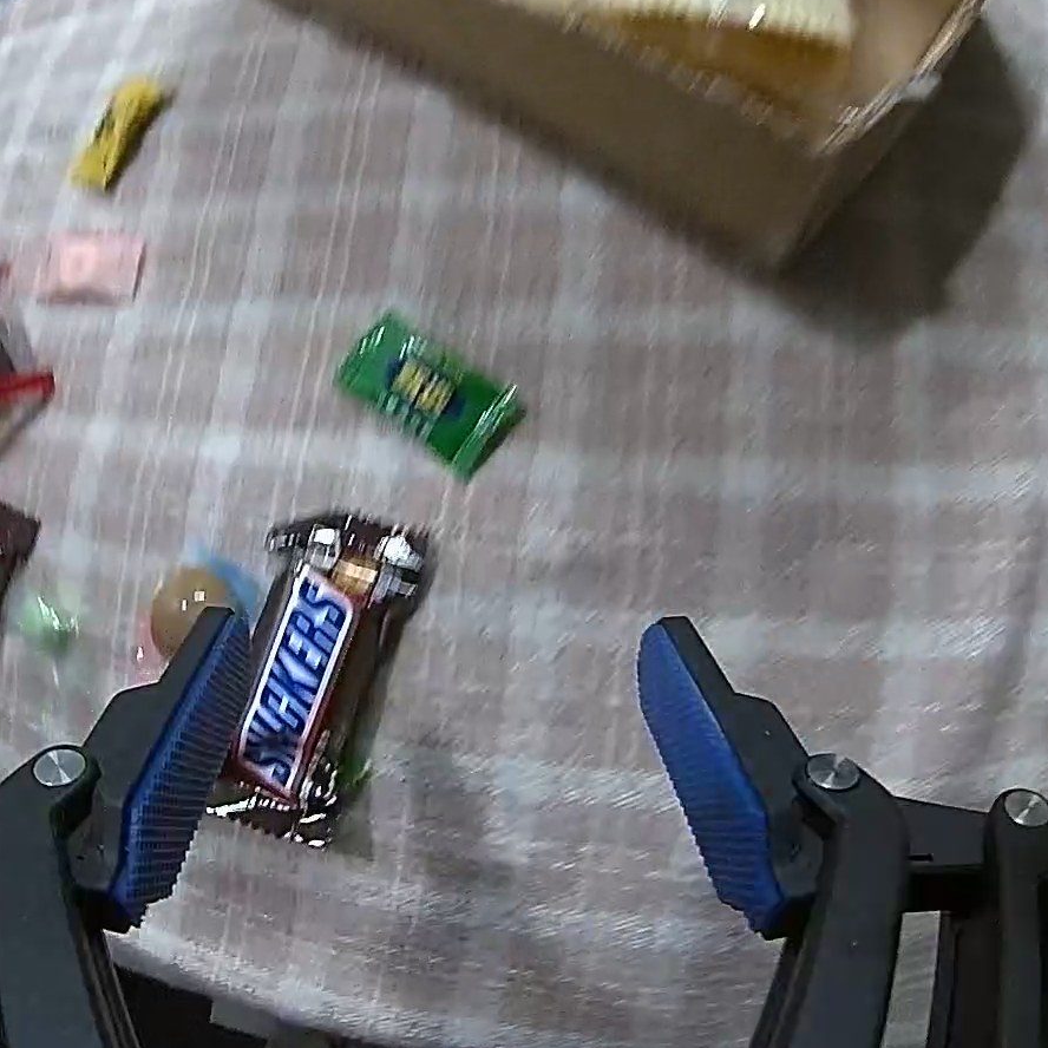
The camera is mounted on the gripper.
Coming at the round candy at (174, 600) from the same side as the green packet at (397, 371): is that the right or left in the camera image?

right

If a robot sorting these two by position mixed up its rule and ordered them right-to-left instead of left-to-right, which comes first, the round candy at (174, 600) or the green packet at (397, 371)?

the green packet

